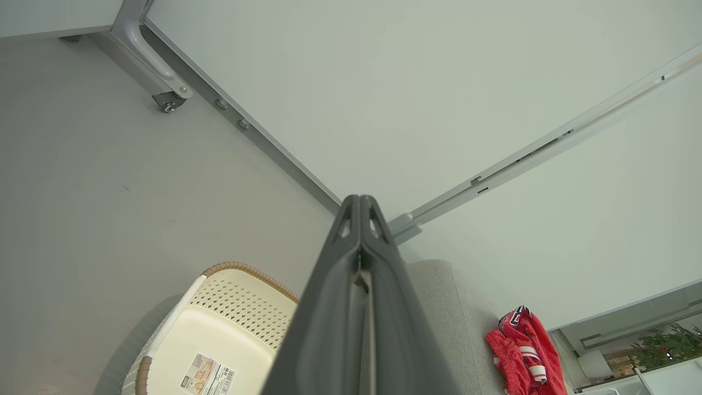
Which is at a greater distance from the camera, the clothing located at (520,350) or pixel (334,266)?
the clothing located at (520,350)
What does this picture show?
A gripper points into a room with white panels, a cream basket on a grey floor, and a bundle of red fabric on a grey surface.
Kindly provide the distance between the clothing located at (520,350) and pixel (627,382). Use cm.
393.4cm
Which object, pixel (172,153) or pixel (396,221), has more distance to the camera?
pixel (396,221)
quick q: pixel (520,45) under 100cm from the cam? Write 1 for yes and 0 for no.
1
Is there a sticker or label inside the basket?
Yes, there is.
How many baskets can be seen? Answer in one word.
One
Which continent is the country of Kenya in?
Kenya is in Africa.
